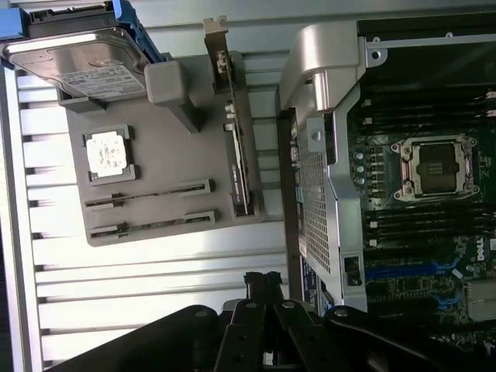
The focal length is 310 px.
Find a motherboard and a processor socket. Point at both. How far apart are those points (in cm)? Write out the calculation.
Motherboard: at (422, 145), depth ~ 35.2 cm
Processor socket: at (436, 163), depth ~ 35.3 cm
Offset in the image plane ~ 2.7 cm
Depth offset = 35.3 - 35.2 = 0.1 cm
Distance = sqrt(offset in the image plane**2 + depth offset**2) = sqrt(2.7**2 + 0.1**2) = 2.7 cm
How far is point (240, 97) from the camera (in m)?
0.363
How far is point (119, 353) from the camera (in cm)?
7.9
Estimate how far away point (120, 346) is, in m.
0.082
